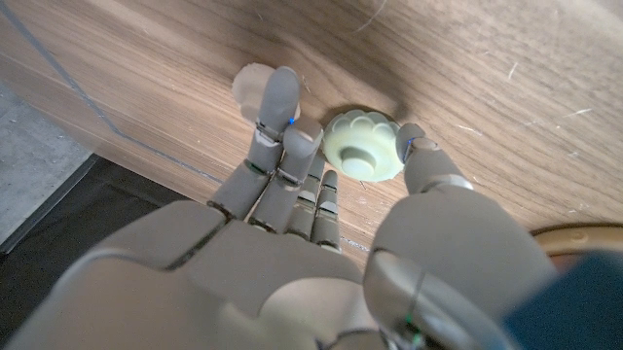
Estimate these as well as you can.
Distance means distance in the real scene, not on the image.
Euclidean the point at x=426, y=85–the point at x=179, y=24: 6.3 inches
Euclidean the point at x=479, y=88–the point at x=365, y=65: 2.3 inches
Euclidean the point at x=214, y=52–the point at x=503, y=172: 8.4 inches
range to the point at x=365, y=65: 4.8 inches
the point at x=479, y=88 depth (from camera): 4.4 inches
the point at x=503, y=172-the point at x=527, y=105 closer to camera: the point at x=527, y=105
